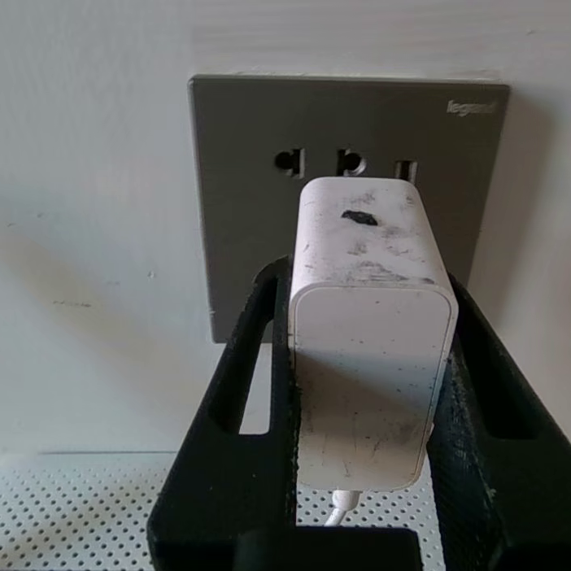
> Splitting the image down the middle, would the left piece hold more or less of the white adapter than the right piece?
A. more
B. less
B. less
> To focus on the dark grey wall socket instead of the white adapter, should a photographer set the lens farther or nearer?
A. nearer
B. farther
B. farther
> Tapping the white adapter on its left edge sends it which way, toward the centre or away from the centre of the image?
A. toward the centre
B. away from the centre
B. away from the centre
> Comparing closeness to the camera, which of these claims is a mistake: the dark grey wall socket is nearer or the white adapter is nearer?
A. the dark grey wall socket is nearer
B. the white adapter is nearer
A. the dark grey wall socket is nearer
